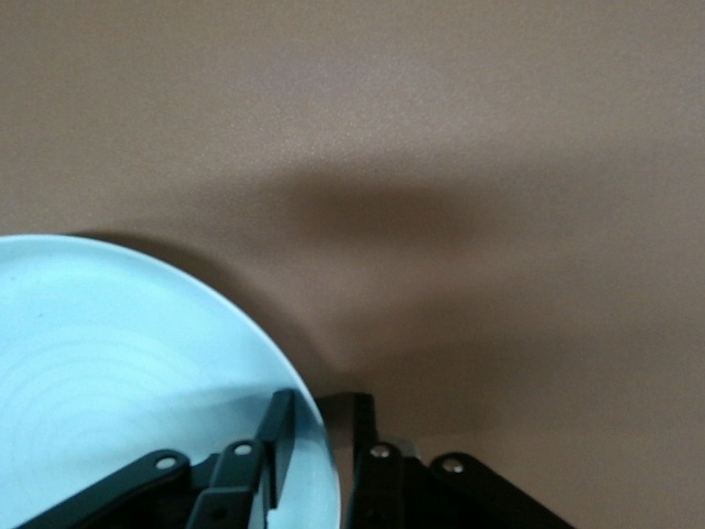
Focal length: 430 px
Is the plate located at <109, 363> less than 290 mm away from where the picture was taken? Yes or no? -> Yes
In the actual world, pixel <207, 21> is how far from the plate located at <109, 363>? Measure in millimetres. -> 119
depth of pixel <207, 21>
Measure in millimetres. -> 133
Give the depth of pixel <567, 93> relative to the camera. Measure in millimetres. -> 133
How far from the camera would you say pixel <556, 243> is? Measure in millimetres. -> 142
How far does pixel <371, 133> lie from the point of view of this shot? Measure in millimetres. -> 138
